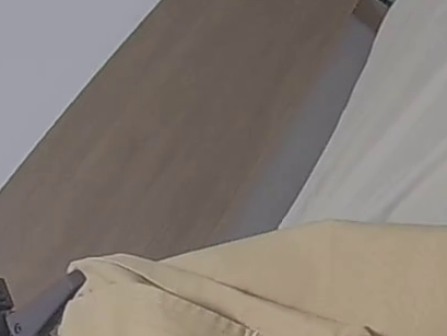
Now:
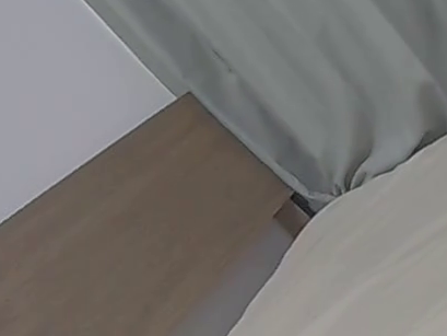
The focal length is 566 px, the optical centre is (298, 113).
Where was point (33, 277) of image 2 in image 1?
[151, 100]
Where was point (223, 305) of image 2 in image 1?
[326, 96]
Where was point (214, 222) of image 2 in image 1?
[302, 22]
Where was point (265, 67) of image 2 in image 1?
out of view
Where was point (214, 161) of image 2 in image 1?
out of view
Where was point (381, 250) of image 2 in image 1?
out of view
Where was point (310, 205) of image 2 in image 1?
out of view
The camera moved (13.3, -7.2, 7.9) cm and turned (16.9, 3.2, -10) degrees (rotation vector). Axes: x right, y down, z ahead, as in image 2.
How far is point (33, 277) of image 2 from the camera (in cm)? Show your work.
Match in image 1: (151, 100)
Lens distortion: too large to triangulate
Depth by eye: about 104.5 cm
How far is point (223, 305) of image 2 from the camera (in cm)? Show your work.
Match in image 1: (326, 96)
Lens distortion: too large to triangulate
Depth by eye: about 123.6 cm
